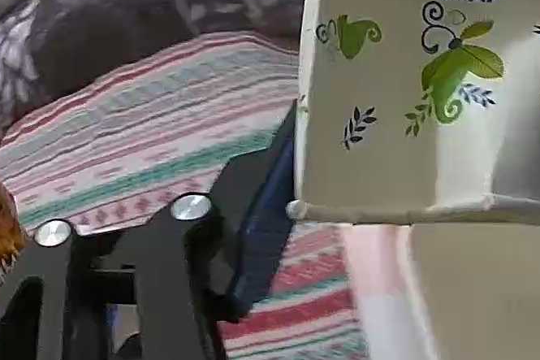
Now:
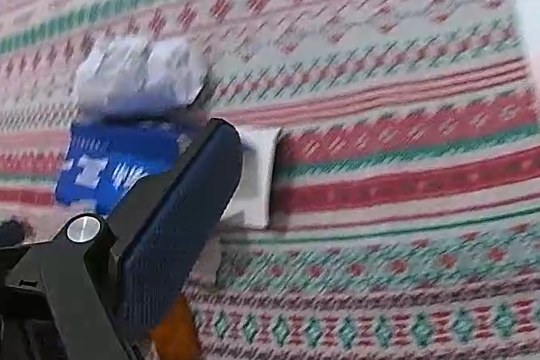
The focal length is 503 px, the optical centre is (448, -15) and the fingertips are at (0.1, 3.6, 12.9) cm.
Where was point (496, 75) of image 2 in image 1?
[317, 240]
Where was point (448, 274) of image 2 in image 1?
out of view
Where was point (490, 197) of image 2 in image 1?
[315, 325]
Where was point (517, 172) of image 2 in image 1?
[332, 307]
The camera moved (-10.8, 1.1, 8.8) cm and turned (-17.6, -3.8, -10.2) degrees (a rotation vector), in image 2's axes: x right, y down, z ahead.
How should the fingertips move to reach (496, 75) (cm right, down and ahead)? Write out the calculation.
Same point in image 1: (317, 240)
Lens distortion: too large to triangulate
Estimated depth ≈ 24.1 cm
Right of the camera = (x - centre x) · depth / focal length = (496 - 448) · 24.1 / 503 = 2.3 cm
Down from the camera = (y - centre y) · depth / focal length = (75 - (-15)) · 24.1 / 503 = 4.3 cm
From the fingertips = (right, down, depth) - fingertips = (2.3, 4.3, 24.1) - (0.1, 3.6, 12.9) = (2.2, 0.7, 11.2) cm
Would the fingertips close on that exact spot? no
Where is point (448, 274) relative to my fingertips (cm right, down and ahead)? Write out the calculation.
Same point in image 1: out of view, so can't triangulate
Estimated depth ≈ 19.2 cm
Right of the camera ≈ 0.0 cm
Down from the camera ≈ 12.5 cm
From the fingertips = (right, down, depth) - fingertips = (0.0, 12.5, 19.2) - (0.1, 3.6, 12.9) = (-0.1, 8.9, 6.3) cm
Would the fingertips close on that exact spot? no
